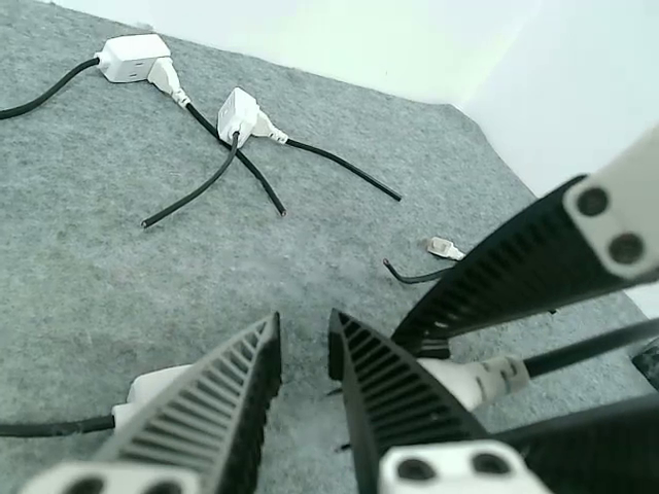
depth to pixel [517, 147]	544 millimetres
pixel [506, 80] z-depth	550 millimetres
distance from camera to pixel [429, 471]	71 millimetres
